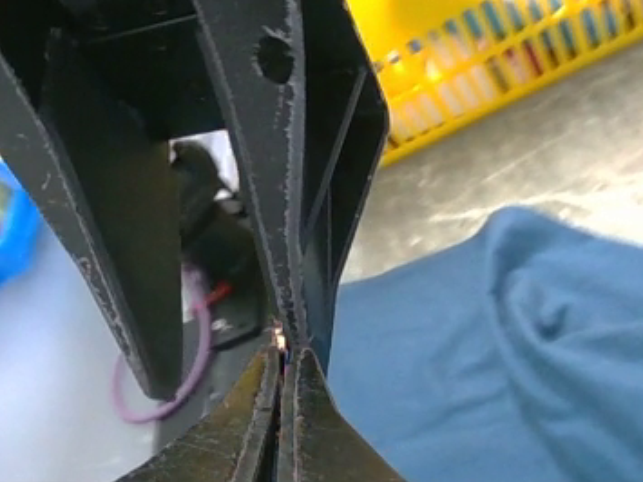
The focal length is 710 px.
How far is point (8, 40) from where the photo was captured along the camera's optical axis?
145 millimetres

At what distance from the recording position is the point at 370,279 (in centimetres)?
57.1

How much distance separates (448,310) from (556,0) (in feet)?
0.795

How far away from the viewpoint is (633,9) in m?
0.546

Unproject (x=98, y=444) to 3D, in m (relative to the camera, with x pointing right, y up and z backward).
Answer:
(-0.200, -0.183, -0.627)

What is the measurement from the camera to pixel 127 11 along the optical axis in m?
0.163

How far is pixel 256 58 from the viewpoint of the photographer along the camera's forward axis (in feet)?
0.456

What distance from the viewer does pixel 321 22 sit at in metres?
0.162

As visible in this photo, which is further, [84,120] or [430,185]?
[430,185]

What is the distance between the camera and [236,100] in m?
0.143

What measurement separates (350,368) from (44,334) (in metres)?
0.439

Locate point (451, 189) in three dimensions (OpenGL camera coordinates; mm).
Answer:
(107, 42, -590)

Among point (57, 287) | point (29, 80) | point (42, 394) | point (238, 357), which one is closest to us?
point (29, 80)

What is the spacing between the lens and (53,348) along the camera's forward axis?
773 mm

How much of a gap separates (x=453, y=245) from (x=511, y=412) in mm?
152

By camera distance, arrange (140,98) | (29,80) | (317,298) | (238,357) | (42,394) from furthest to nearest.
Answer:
(42,394) → (238,357) → (140,98) → (317,298) → (29,80)

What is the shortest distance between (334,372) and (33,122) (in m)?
0.406

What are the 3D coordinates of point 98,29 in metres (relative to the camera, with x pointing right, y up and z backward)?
(-0.052, 0.049, -0.168)

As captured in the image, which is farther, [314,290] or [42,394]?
[42,394]

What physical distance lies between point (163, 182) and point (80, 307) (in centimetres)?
64.3

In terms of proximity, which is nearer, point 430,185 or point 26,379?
point 430,185

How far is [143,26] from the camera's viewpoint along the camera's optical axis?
0.167 metres

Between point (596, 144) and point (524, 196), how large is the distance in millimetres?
65
